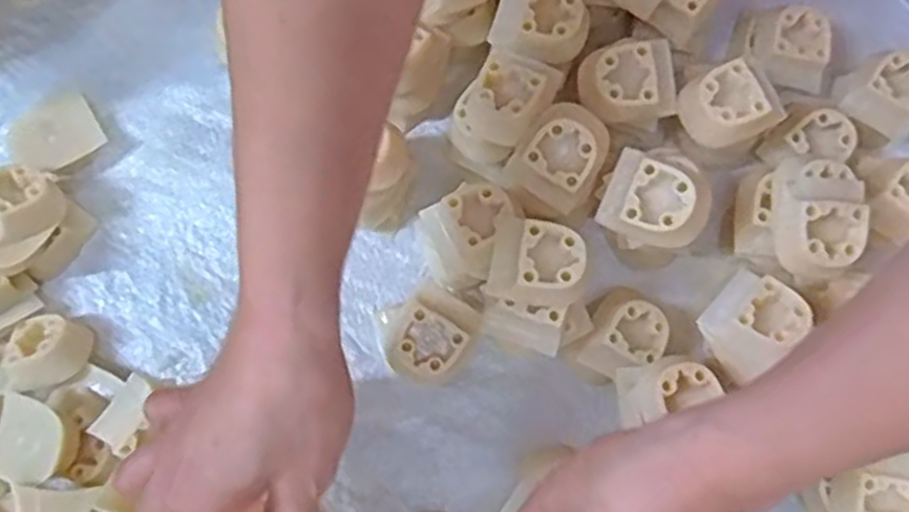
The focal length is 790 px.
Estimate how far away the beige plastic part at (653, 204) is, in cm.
36.9
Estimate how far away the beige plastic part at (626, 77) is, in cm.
39.2
